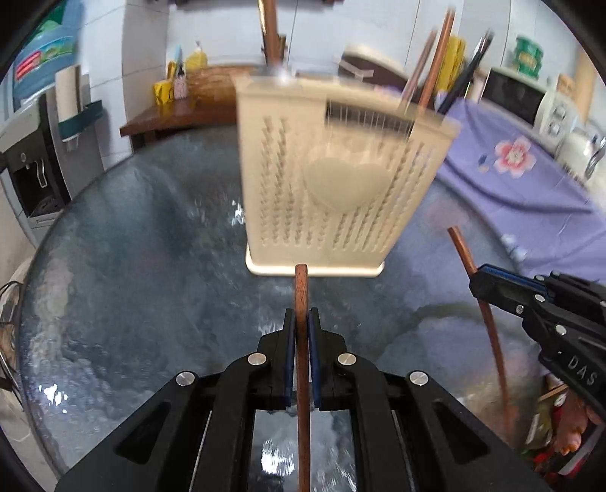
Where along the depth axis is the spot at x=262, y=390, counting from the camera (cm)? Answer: 6.7 centimetres
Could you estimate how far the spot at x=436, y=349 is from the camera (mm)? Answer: 176 millimetres
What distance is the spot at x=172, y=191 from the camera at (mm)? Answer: 278 millimetres
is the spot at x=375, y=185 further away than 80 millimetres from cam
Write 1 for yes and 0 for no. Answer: 1
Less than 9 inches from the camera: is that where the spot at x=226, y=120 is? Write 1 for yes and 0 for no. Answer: 0
